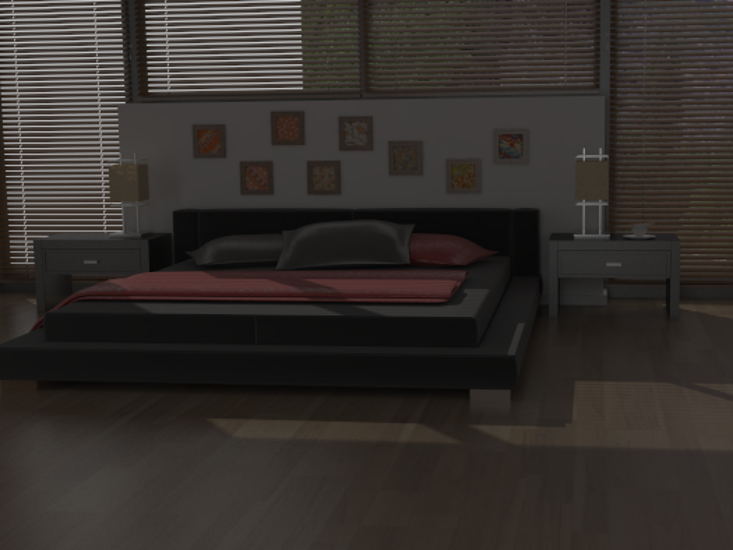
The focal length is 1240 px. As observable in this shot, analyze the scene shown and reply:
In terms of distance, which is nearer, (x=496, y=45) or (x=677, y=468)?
(x=677, y=468)

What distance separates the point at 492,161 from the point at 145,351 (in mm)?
2809

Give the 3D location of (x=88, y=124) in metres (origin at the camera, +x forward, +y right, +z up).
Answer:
(7.84, -1.75, 0.94)

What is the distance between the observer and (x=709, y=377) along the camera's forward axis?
5194mm

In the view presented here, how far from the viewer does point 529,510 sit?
353 centimetres

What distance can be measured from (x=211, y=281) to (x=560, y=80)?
8.77 feet

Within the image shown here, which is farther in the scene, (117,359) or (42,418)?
(117,359)

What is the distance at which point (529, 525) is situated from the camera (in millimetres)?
3399

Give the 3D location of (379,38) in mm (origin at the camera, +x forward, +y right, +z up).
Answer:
(7439, 77, 1421)

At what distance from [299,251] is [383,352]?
5.80ft

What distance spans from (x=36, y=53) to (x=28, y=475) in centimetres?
454

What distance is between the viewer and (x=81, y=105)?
7.85 metres

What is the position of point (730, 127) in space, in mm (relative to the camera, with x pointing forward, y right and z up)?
(7144, 2118, 856)

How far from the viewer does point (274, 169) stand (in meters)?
7.39

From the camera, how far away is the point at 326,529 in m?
3.41

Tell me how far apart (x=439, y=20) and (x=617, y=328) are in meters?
2.27

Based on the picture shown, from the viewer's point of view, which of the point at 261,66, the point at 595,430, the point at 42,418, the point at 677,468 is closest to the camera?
the point at 677,468

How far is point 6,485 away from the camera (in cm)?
389

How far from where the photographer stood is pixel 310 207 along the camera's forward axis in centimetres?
738

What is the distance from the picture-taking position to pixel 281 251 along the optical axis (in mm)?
6721

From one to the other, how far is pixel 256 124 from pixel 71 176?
1372 millimetres

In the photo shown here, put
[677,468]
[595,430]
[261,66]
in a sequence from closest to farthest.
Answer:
[677,468], [595,430], [261,66]

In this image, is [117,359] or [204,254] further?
[204,254]
